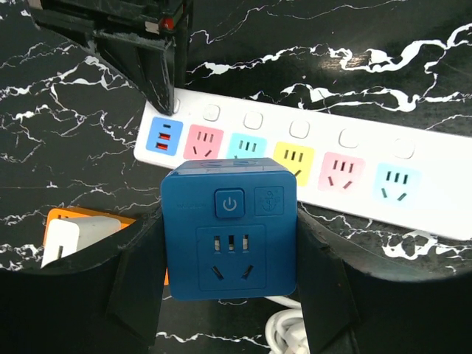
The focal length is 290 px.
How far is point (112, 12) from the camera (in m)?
0.193
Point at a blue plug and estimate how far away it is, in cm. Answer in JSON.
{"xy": [230, 209], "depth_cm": 12.3}
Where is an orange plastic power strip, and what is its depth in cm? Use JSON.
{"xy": [57, 213], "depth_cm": 30.7}
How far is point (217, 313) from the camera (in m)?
0.287
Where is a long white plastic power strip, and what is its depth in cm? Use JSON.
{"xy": [395, 175], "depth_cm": 23.1}
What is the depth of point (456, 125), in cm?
24.6
